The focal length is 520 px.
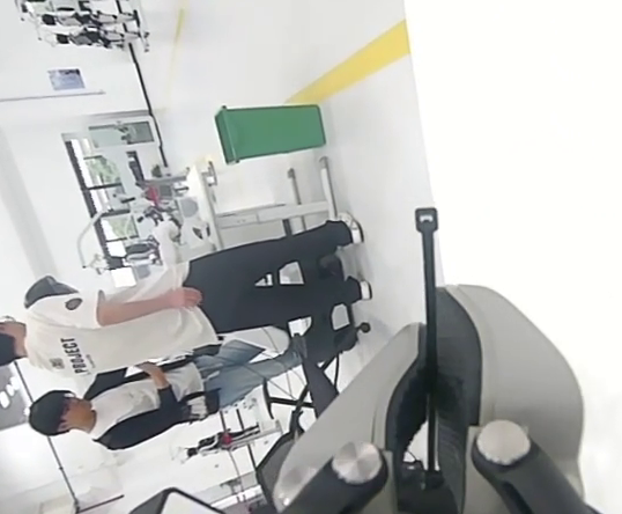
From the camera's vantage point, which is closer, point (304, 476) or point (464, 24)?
point (304, 476)

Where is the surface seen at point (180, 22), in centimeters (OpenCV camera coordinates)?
(-107.2, -207.8, 540.2)

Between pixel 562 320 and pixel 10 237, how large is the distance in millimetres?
6891

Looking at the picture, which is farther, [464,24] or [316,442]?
[464,24]

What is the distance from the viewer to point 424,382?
11.0 cm

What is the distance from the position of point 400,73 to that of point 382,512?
6.177 ft

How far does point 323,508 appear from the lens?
76 millimetres

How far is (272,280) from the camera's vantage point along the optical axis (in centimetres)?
266.9

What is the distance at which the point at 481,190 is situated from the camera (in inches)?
13.83

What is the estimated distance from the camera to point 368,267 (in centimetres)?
253.2

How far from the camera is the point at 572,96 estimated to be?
255 mm

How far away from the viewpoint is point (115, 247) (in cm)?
620.7

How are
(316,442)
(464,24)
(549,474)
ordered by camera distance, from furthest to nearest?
(464,24), (316,442), (549,474)

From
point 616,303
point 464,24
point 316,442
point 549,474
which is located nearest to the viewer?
point 549,474

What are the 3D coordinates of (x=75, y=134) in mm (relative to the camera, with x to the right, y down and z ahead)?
(-2376, -1227, 6455)

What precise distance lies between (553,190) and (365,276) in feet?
7.62

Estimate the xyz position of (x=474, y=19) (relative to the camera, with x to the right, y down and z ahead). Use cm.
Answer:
(10.6, -14.7, 32.7)

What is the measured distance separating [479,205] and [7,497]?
7.17 metres

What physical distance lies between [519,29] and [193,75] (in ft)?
17.48

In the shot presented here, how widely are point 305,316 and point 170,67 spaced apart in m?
4.23

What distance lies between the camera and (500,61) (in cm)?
31.0

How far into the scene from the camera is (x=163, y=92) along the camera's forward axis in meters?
6.37
